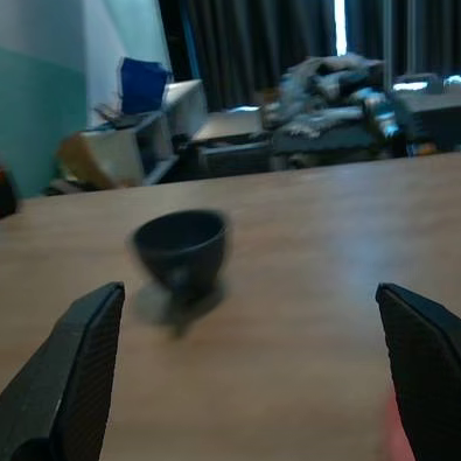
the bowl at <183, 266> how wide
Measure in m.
~0.072 m
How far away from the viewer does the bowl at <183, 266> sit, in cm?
~39.1 cm
